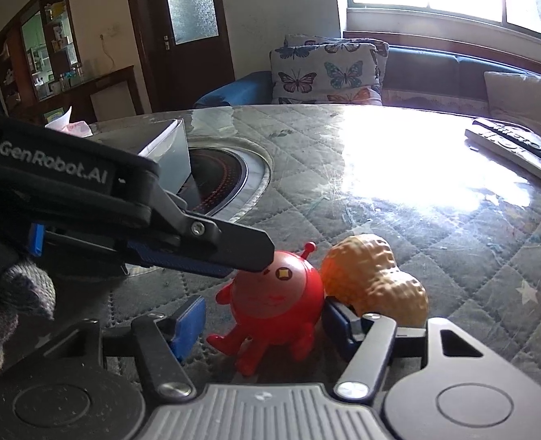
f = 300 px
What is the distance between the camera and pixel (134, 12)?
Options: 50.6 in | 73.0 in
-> 73.0 in
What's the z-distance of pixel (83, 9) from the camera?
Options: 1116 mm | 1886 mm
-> 1886 mm
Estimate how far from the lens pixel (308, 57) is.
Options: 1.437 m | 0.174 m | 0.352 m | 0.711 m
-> 1.437 m
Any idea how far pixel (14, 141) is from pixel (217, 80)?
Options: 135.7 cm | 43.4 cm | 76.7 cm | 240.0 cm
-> 240.0 cm
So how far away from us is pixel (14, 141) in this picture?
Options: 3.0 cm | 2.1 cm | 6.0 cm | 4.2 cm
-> 6.0 cm
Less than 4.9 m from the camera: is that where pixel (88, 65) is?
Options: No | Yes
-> Yes
